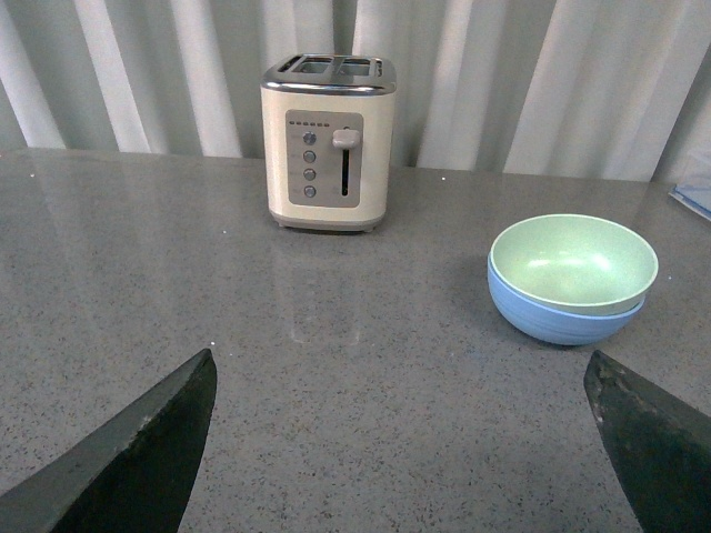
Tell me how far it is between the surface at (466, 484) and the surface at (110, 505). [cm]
around 26.0 centimetres
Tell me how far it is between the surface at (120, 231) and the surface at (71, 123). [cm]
around 41.8 centimetres
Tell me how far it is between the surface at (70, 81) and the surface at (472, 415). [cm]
around 87.8 centimetres
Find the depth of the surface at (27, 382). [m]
around 0.345 metres
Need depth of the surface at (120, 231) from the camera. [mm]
around 570 millimetres
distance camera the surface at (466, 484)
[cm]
around 27.9 centimetres
